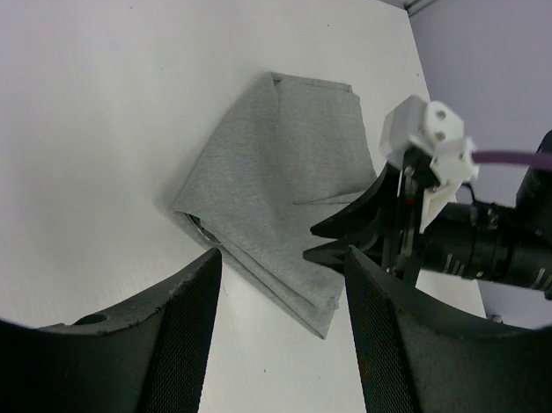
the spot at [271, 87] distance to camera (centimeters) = 42.5
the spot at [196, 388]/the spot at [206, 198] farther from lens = spot at [206, 198]
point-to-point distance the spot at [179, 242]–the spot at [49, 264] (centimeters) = 10.3
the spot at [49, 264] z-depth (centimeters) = 25.7
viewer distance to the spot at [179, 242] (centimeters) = 32.4
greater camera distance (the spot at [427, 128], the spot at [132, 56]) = spot at [132, 56]
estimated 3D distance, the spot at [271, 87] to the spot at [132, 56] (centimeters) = 16.4
